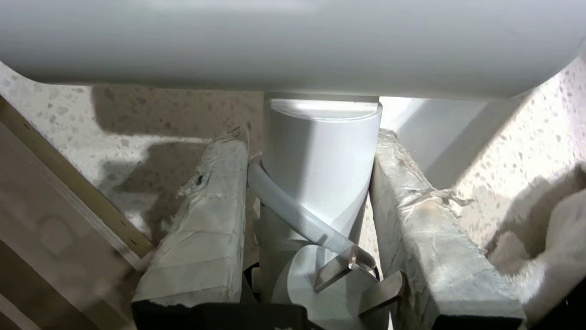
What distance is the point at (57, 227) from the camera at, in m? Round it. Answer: 0.65 m
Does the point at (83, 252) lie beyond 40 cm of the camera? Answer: yep
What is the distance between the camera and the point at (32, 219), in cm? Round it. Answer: 64 cm
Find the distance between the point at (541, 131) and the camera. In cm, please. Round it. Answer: 24 cm
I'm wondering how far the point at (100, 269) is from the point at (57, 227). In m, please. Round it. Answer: 0.12 m
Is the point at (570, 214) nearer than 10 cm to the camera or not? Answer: nope
